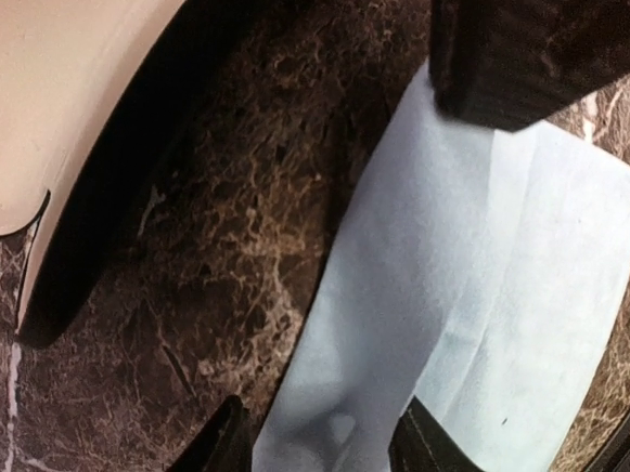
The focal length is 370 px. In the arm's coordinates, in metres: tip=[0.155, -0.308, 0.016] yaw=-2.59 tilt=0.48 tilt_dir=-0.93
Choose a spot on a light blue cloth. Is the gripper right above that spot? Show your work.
Light blue cloth: pixel (505, 364)
Going straight down, the gripper lands at: (321, 403)
Offset right in the picture ≈ 0.055 m
Offset up in the picture ≈ 0.008 m
Picture right, in the arm's axes = (cos(yaw), sin(yaw)) = (cos(-2.59), sin(-2.59)) = (-0.852, -0.524)
Picture up, in the arm's axes = (-sin(yaw), cos(yaw)) = (0.524, -0.852)
Move = offset right · picture right + offset up · picture up = 0.055 · (-0.852, -0.524) + 0.008 · (0.524, -0.852) = (-0.043, -0.036) m
New position = tip + move = (0.155, -0.308) + (-0.043, -0.036) = (0.112, -0.344) m
Length of the move = √((-0.043)² + (-0.036)²) = 0.056 m
Lined up (within 0.02 m)? 0.056 ≥ 0.02, so no
